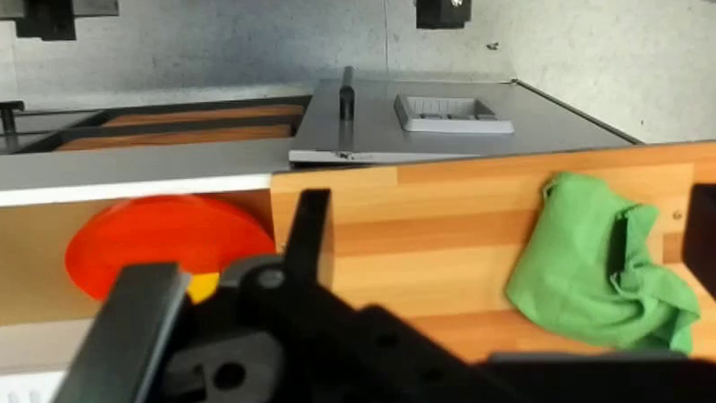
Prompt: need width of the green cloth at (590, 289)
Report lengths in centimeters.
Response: It measures about 14.9 cm.

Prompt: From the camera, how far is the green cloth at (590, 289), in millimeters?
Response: The green cloth at (590, 289) sits about 559 mm away.

